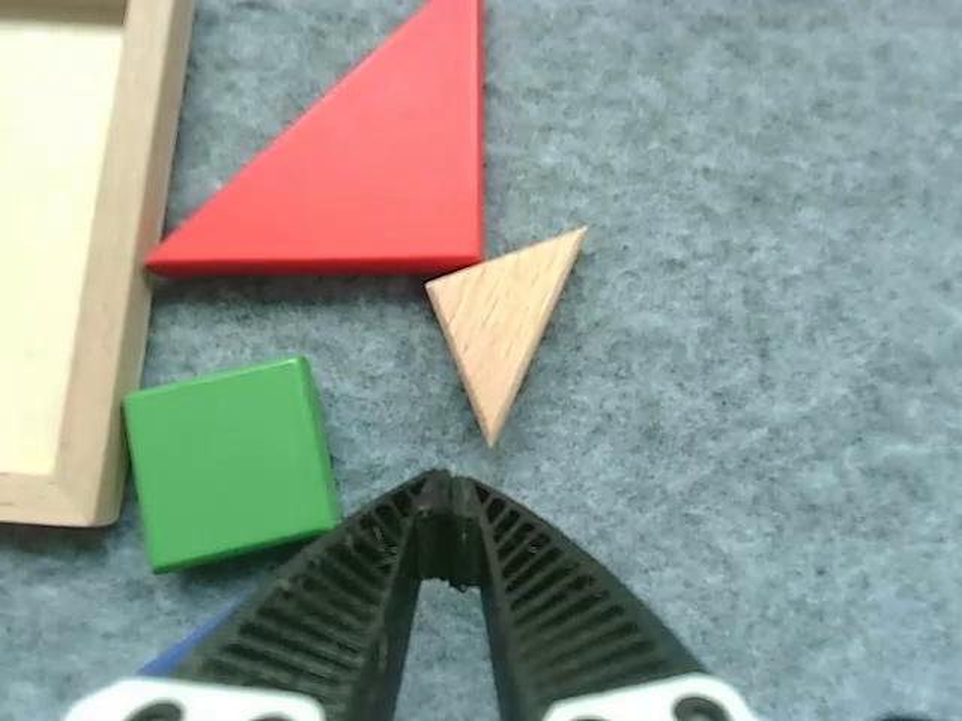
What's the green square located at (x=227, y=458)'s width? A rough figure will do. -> Looks like 4cm.
